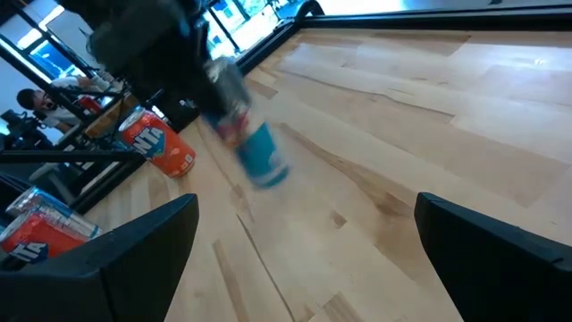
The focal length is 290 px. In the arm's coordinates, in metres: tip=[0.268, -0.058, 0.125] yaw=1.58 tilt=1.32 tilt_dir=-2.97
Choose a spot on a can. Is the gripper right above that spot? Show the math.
Can: pixel (255, 147)
Going straight down, the gripper lands: below the image
Error right in the image ≈ -0.074 m
Error up in the image ≈ 0.155 m
Image right, in the arm's axes = (cos(yaw), sin(yaw)) = (cos(1.58), sin(1.58)) = (-0.009, 1.000)
Image up, in the arm's axes = (-sin(yaw), cos(yaw)) = (-1.000, -0.009)
Move = error right × image right + error up × image up = -0.074 × (-0.009, 1.000) + 0.155 × (-1.000, -0.009) = (-0.154, -0.075) m
Target = tip + move = (0.268, -0.058) + (-0.154, -0.075) = (0.114, -0.133) m
Length of the move = √((-0.154)² + (-0.075)²) = 0.171 m
Lined up (within 0.02 m)? 0.171 ≥ 0.02, so no
